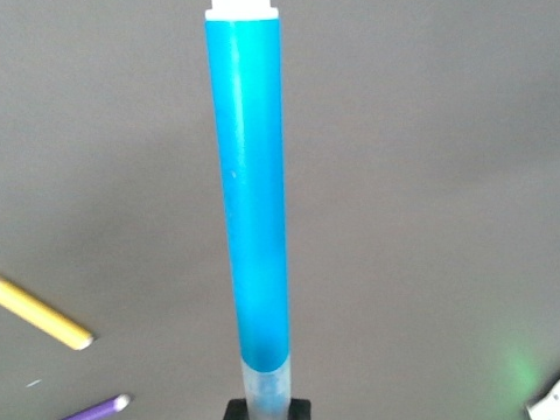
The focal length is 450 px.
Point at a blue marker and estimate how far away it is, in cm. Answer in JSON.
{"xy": [243, 26], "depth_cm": 8.3}
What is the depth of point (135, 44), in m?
0.31
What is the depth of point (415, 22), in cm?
31.5
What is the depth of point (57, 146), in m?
0.34
